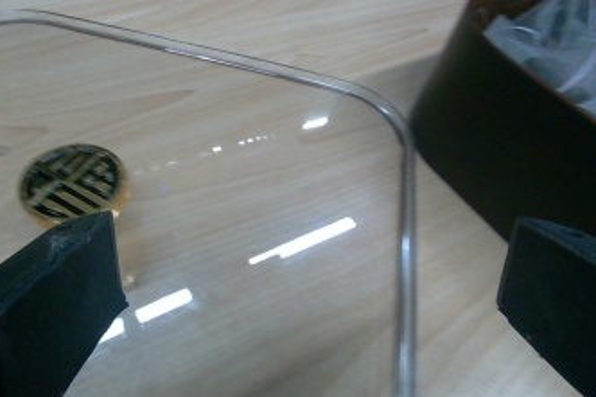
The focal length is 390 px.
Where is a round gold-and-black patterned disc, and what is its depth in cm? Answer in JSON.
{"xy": [72, 185], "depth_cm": 12.5}
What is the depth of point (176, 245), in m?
0.155
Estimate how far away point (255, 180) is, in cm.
17.7
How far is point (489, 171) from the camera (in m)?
0.168
